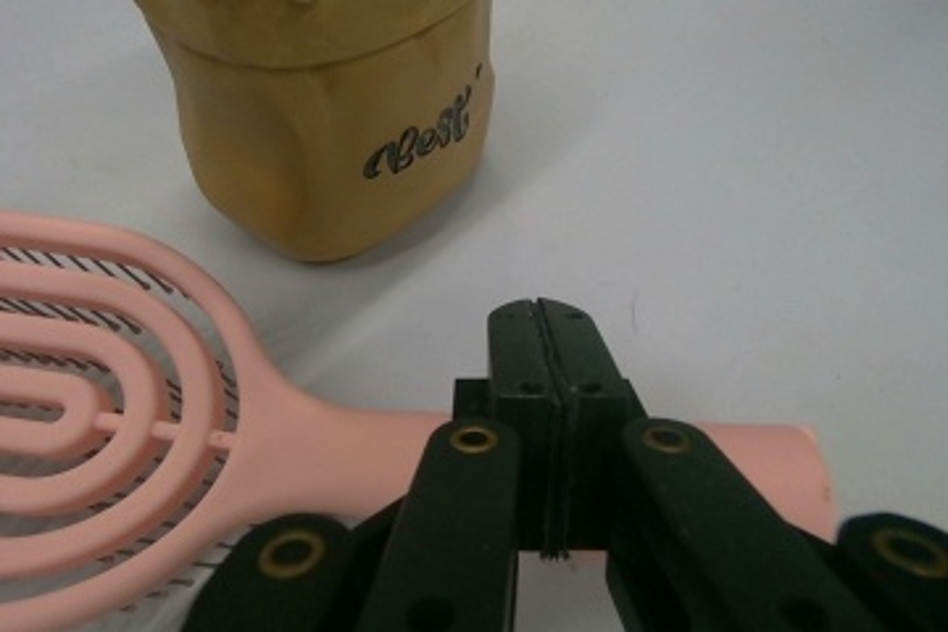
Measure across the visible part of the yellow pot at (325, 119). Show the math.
Actual size ≈ 7.6 cm
Edges: (180, 130), (485, 130)
Apparent size = 485 − 180 = 305 px
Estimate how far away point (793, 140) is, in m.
0.188
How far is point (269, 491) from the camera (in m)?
0.103
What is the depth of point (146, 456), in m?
0.102
